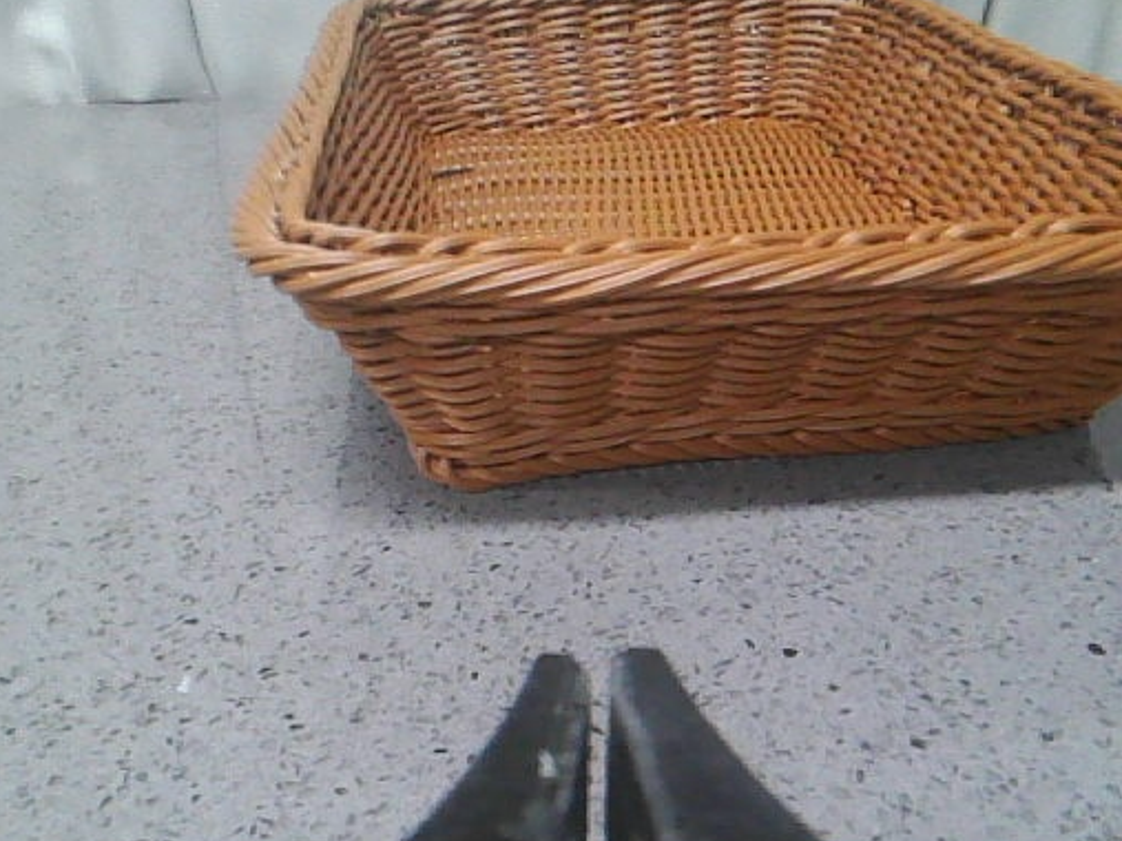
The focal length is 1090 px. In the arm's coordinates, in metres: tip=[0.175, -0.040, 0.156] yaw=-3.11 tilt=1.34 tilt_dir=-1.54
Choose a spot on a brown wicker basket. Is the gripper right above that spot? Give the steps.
Brown wicker basket: pixel (492, 251)
Going straight down, the gripper lands: below the picture
Gap right in the picture ≈ -0.019 m
Gap up in the picture ≈ 0.118 m
Picture right, in the arm's axes = (cos(yaw), sin(yaw)) = (cos(-3.11), sin(-3.11)) = (-1.000, -0.032)
Picture up, in the arm's axes = (-sin(yaw), cos(yaw)) = (0.032, -1.000)
Move = gap right × picture right + gap up × picture up = -0.019 × (-1.000, -0.032) + 0.118 × (0.032, -1.000) = (0.023, -0.117) m
Goal = tip + move = (0.175, -0.040) + (0.023, -0.117) = (0.198, -0.157) m
Length of the move = √(0.023² + (-0.117)²) = 0.119 m
Lined up (within 0.02 m)? 0.119 ≥ 0.02, so no
